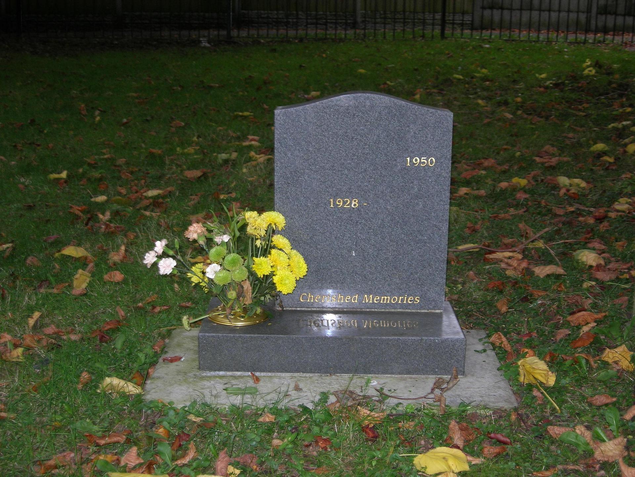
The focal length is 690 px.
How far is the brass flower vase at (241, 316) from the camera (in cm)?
351.6
